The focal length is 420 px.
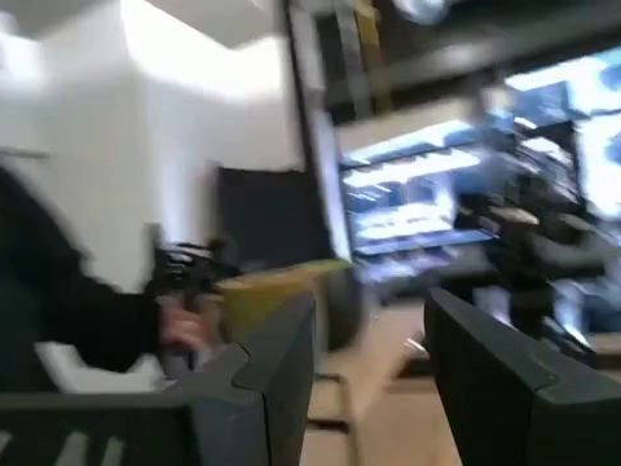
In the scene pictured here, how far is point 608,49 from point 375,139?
187.2 centimetres

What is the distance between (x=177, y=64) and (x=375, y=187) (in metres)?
1.874

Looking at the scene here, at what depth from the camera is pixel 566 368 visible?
0.210 ft

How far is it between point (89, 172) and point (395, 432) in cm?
317.9

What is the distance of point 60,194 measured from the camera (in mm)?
3242

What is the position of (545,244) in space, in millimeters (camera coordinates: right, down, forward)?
(342, 16, 593)

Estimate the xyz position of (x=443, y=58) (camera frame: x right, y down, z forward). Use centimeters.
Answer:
(109.2, -143.1, 339.8)

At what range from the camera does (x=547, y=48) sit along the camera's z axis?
10.286 ft

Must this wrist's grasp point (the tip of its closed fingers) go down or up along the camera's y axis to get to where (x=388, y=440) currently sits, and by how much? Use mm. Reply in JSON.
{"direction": "down", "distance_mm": 268}

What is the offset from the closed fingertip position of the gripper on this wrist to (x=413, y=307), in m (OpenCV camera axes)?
(0.160, 0.109, 0.604)

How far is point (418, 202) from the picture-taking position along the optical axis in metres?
3.643

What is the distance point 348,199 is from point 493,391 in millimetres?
3805

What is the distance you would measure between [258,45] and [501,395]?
3995 mm

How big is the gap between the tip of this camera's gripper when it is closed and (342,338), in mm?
423

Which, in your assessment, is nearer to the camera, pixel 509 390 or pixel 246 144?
pixel 509 390

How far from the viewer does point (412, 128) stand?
357.6 cm

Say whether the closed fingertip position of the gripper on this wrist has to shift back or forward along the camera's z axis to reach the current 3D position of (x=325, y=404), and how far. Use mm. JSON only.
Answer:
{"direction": "forward", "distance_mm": 259}

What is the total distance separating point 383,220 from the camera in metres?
3.761

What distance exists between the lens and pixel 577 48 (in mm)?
3069

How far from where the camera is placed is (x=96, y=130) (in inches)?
122.43

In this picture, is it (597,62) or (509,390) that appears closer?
(509,390)

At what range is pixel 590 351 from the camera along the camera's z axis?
677mm

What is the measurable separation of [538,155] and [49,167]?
12.408 ft

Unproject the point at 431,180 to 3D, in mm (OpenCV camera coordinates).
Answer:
(1047, -452, 3584)
